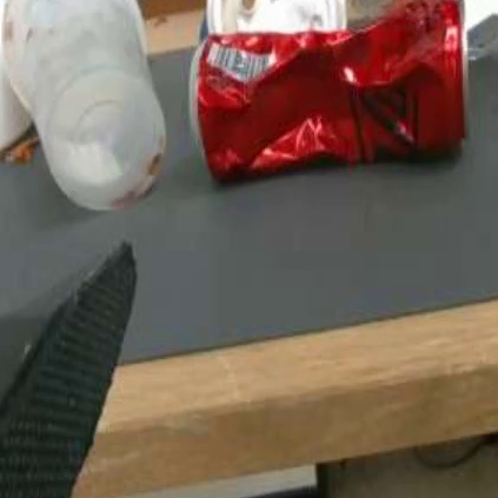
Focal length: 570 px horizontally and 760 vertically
(1) Guess how far the crushed red can is from the lens.
Options: 11.2 in | 5.6 in
Solution: 11.2 in
(2) Along its longest axis, how long is the crushed red can?
Options: 5.1 in | 3.5 in
Solution: 5.1 in
